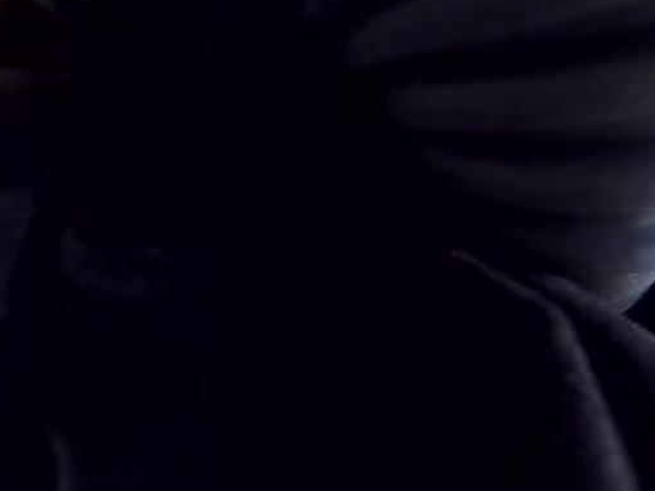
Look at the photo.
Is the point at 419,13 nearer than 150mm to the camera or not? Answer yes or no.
Yes
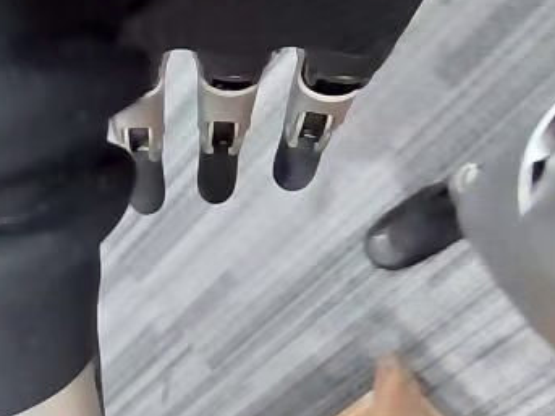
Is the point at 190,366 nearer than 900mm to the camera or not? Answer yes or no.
Yes
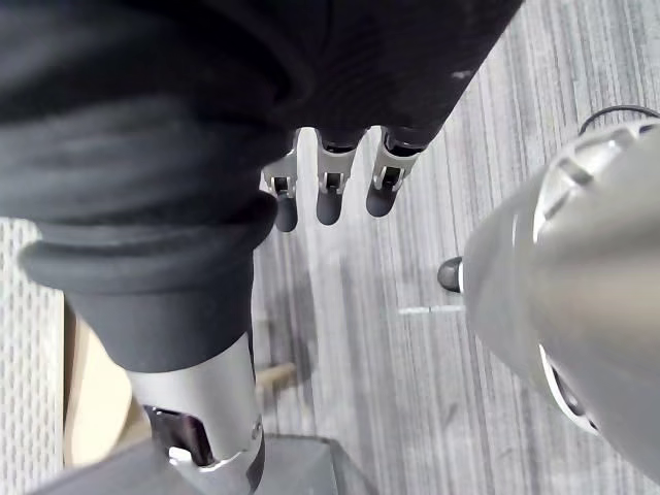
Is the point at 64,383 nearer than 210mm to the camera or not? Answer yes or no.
No
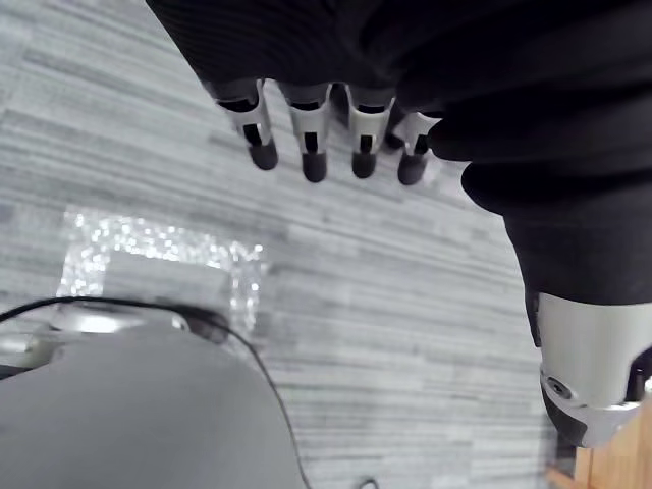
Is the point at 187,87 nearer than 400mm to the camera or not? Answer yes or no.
No
